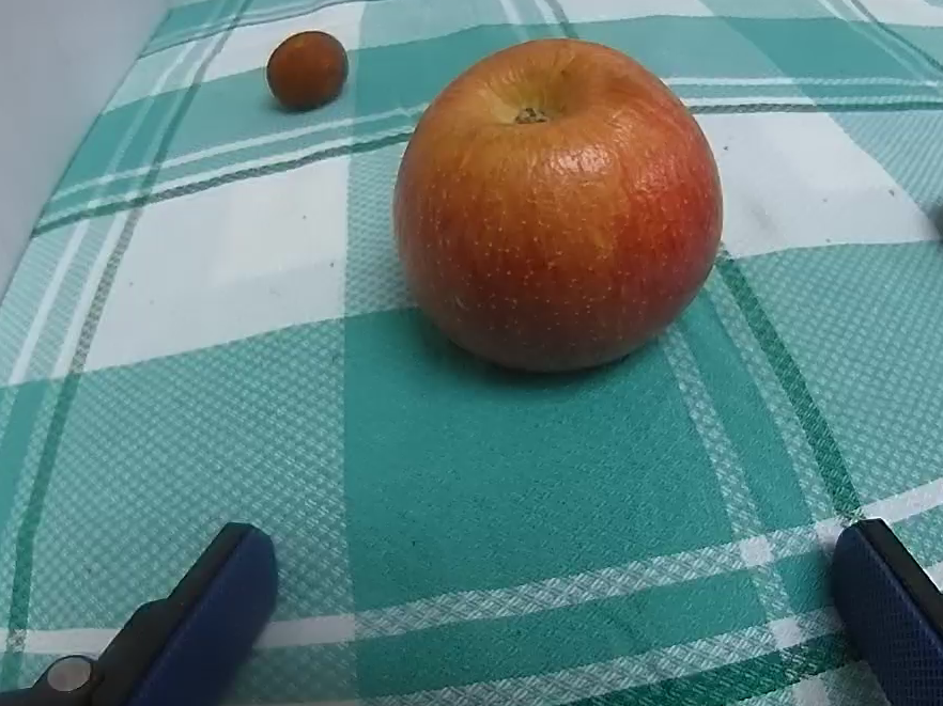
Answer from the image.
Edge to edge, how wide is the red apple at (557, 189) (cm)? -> 6.0 cm.
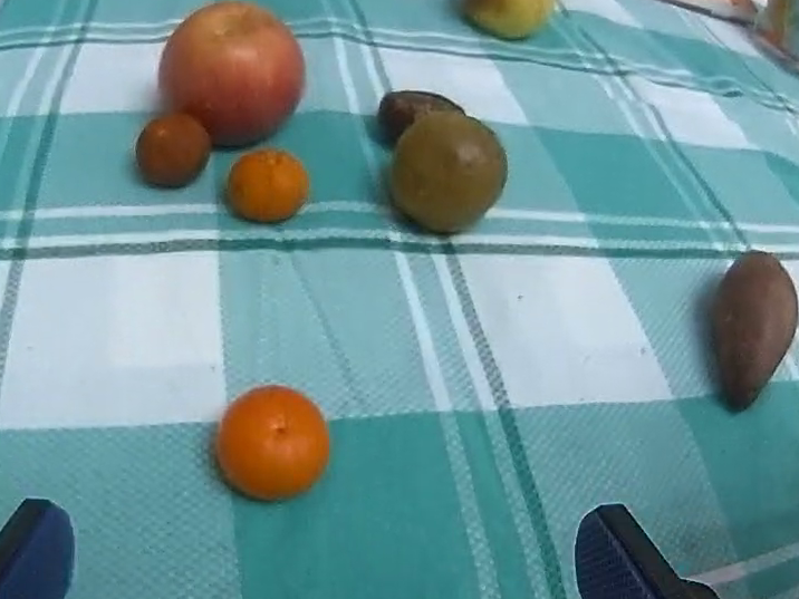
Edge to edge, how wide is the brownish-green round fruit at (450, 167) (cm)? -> 4.6 cm.
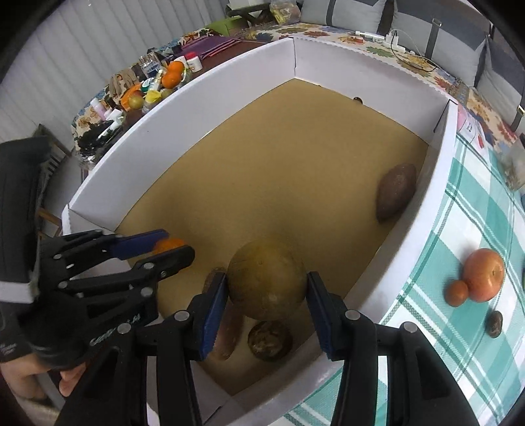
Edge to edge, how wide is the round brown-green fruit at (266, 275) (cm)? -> 4.3 cm.
